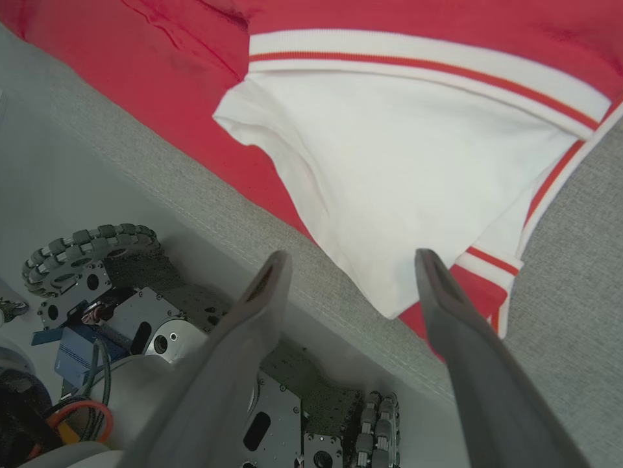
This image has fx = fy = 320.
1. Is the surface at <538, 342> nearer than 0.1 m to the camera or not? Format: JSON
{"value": false}
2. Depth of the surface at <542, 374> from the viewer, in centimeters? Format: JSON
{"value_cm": 15.2}
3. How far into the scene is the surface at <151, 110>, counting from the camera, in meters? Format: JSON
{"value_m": 0.216}
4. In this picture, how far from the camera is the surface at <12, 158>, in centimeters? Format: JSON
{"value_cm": 78.4}
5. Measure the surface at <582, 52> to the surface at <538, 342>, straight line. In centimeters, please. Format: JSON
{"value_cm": 13.1}
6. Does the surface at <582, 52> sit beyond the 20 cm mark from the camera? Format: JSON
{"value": false}
